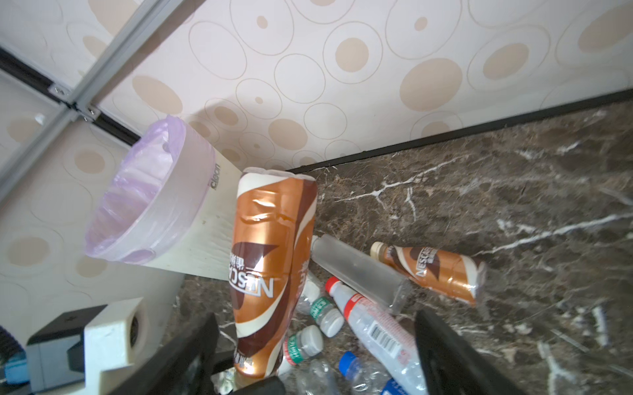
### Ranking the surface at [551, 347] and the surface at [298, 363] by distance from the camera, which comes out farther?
The surface at [298, 363] is farther.

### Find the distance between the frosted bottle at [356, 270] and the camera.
Maybe 0.374 metres.

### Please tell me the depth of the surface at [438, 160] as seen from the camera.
The depth is 0.443 metres.

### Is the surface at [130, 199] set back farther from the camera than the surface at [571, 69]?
Yep

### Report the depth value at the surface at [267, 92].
Around 0.480 metres.

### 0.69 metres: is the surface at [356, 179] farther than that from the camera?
Nope

